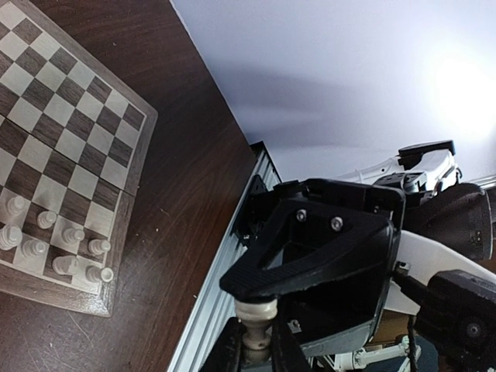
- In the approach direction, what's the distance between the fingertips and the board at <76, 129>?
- The board at <76, 129> is 6.9 in ahead.
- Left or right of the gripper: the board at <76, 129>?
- From what I can see, left.
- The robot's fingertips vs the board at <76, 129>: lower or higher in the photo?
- In the photo, the robot's fingertips appear lower than the board at <76, 129>.
